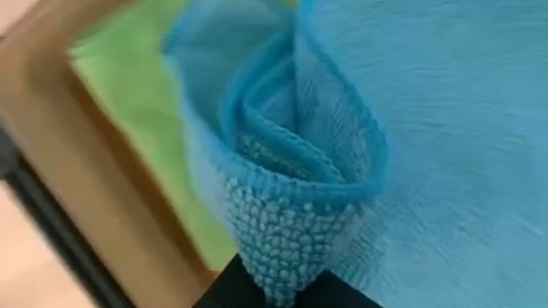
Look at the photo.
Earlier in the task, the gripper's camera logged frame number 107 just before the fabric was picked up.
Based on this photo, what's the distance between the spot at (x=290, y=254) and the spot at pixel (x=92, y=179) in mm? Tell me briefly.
160 millimetres or so.

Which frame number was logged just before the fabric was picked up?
Frame number 107 was logged just before the pick-up.

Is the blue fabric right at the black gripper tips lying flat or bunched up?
It is bunched up.

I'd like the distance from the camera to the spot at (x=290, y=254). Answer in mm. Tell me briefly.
Estimated at 80 millimetres.

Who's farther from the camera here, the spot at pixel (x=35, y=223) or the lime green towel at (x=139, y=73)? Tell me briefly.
The spot at pixel (x=35, y=223) lies farther out.

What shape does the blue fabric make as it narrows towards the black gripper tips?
Roughly a cone

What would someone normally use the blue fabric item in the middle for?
Wiping or drying things

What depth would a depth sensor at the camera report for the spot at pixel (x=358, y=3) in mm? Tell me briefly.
169 millimetres.

